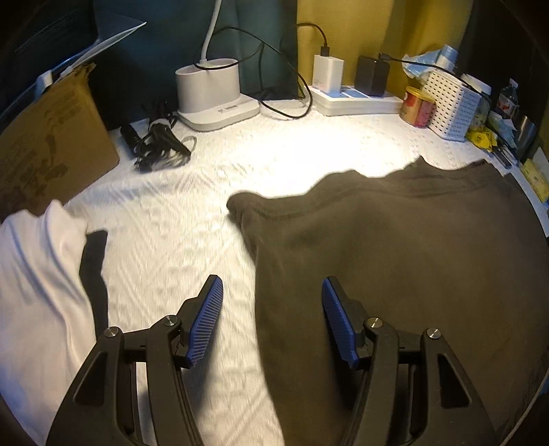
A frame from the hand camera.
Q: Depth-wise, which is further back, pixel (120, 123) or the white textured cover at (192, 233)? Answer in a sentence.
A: Of pixel (120, 123) and the white textured cover at (192, 233), the one sitting further away is pixel (120, 123).
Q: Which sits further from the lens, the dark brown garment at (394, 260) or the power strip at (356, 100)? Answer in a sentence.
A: Comparing how far the power strip at (356, 100) and the dark brown garment at (394, 260) are from the camera, the farther is the power strip.
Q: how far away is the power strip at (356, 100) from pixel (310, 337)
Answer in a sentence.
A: A string stretched from pixel (310, 337) to the power strip at (356, 100) would measure 12.3in.
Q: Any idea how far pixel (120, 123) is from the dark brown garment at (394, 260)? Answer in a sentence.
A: The Euclidean distance from pixel (120, 123) to the dark brown garment at (394, 260) measures 15.9in.
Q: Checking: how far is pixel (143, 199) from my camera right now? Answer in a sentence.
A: Pixel (143, 199) lies at roughly 6.4in from the camera.
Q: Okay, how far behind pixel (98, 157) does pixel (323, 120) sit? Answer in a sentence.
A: Behind pixel (98, 157), at a greater camera distance, sits pixel (323, 120), by 3.5in.
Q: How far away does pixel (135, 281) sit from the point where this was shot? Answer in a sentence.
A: Measured from the camera, pixel (135, 281) is 4.8in away.
